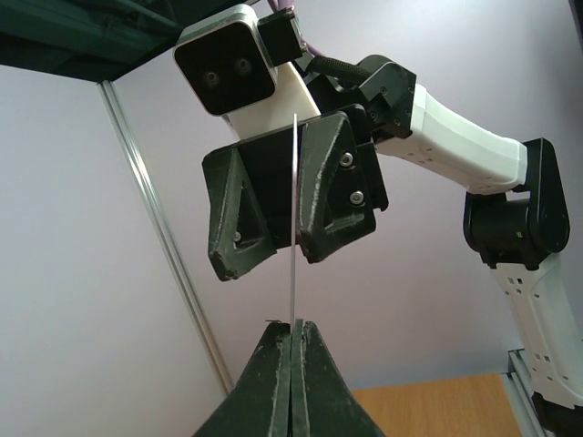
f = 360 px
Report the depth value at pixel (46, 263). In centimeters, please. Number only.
66.1
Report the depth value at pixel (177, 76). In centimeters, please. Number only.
85.5
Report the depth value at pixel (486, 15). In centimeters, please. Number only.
65.3
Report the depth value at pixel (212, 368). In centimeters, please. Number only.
99.8
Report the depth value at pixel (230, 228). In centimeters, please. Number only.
15.0
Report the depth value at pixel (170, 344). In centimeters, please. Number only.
88.7
